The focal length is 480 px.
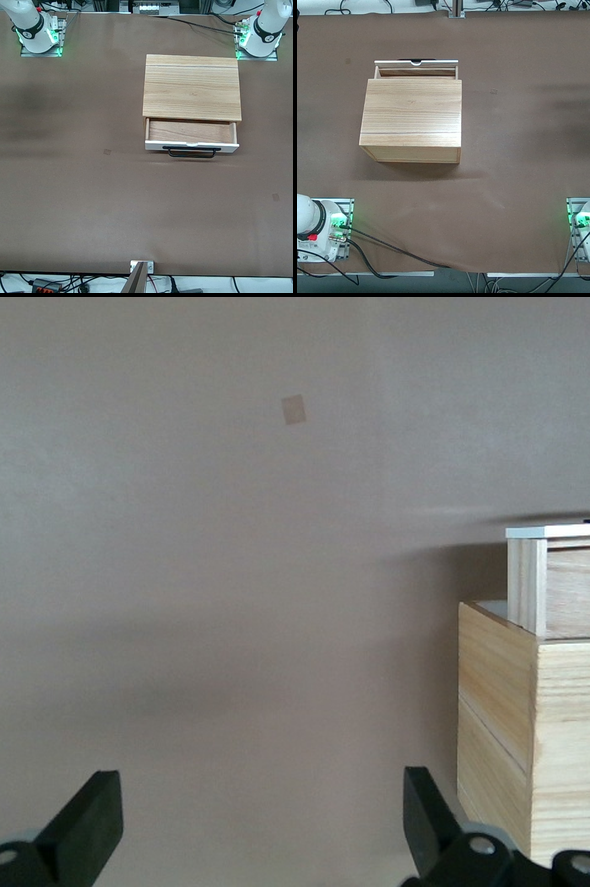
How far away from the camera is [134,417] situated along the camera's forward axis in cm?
52.8

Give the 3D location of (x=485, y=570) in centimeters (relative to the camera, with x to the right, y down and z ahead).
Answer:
(22.2, -2.5, 55.6)

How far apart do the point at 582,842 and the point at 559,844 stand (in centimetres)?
1.9

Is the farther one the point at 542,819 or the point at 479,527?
the point at 479,527

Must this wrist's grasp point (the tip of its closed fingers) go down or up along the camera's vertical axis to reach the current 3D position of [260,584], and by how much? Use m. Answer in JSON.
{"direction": "up", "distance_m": 0.073}

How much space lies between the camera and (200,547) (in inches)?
21.61

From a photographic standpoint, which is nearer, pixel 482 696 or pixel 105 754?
pixel 482 696

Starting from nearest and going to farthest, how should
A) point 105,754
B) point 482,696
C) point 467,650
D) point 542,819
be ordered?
point 542,819 < point 482,696 < point 467,650 < point 105,754

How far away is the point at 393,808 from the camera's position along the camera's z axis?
60.4 cm

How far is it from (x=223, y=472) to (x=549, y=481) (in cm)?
37.4

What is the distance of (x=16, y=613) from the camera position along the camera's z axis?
1.846 feet

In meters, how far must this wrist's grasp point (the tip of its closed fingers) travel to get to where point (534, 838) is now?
0.32

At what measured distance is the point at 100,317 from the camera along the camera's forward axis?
51.6cm

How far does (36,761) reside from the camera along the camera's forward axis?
23.29 inches

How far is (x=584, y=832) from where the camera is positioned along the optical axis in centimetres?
37.5

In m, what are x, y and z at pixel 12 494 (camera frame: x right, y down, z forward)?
(-0.323, -0.112, 0.543)

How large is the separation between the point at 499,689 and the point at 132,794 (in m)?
0.46

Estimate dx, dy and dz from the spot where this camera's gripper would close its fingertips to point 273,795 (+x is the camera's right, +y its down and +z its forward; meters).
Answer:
(-0.017, 0.195, 0.438)

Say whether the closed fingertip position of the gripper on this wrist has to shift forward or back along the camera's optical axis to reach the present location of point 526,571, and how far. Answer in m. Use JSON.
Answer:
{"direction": "forward", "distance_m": 0.234}

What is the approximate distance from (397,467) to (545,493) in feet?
0.58

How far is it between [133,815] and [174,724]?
0.14m

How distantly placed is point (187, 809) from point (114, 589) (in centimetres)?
29.4

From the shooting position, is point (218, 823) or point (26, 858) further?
point (218, 823)

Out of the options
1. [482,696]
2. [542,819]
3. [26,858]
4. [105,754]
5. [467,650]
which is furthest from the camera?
[105,754]

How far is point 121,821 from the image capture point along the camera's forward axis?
0.496ft

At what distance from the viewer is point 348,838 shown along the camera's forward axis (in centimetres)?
61.1

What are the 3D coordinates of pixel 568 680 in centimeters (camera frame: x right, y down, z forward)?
(20.6, 6.6, 35.6)
